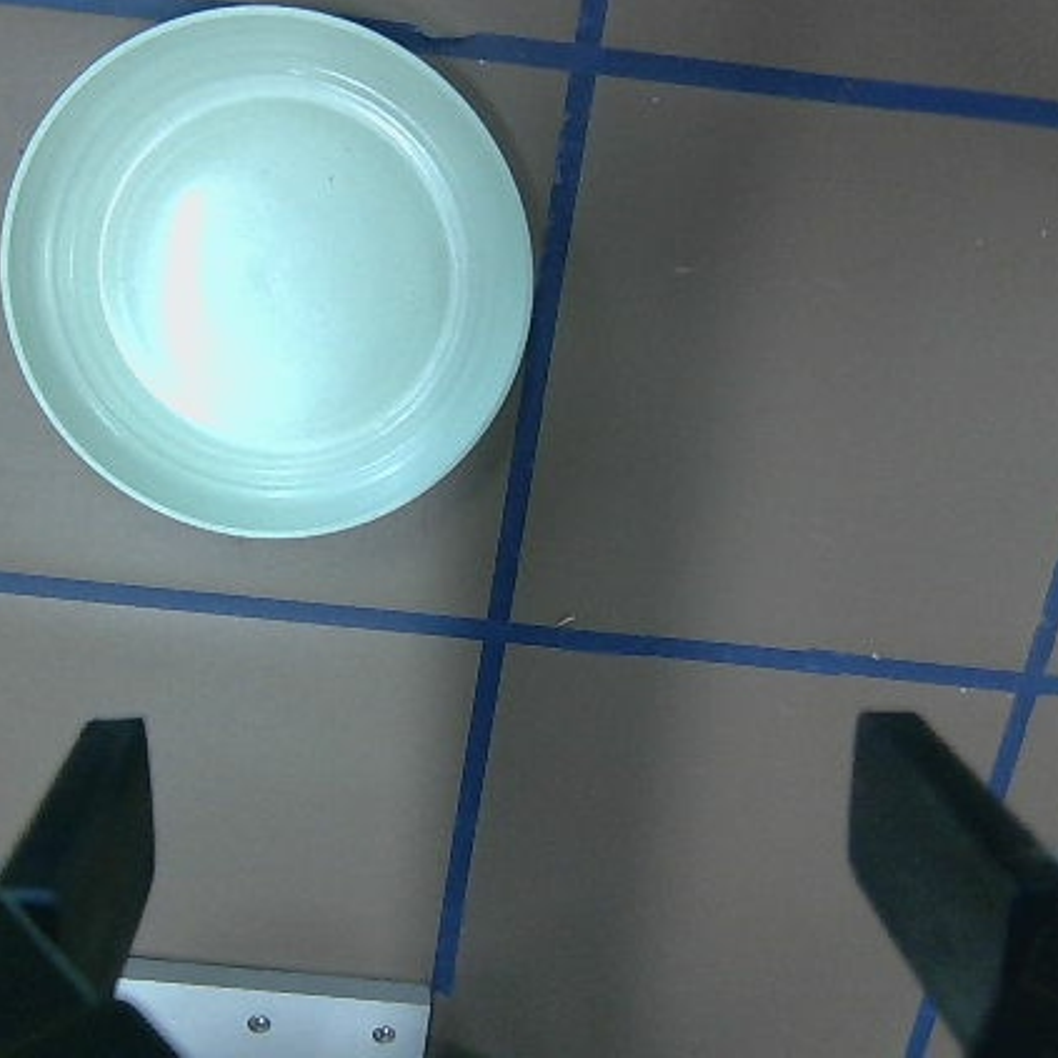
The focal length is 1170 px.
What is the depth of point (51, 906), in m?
0.110
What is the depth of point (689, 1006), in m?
0.571
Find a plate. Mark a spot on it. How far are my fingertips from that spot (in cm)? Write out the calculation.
Where the fingertips would meet: at (498, 739), depth ≈ 15.9 cm
Plate: at (271, 263), depth ≈ 44.9 cm
Forward = object depth - fingertip depth = 44.9 - 15.9 = 29.0 cm
Right of the fingertips ≈ -6.6 cm
Down from the fingertips ≈ -11.2 cm
Total distance = sqrt(forward^2 + right^2 + down^2) = sqrt(29.0^2 + (-6.6)^2 + (-11.2)^2) = 31.8 cm
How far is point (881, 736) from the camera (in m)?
0.135
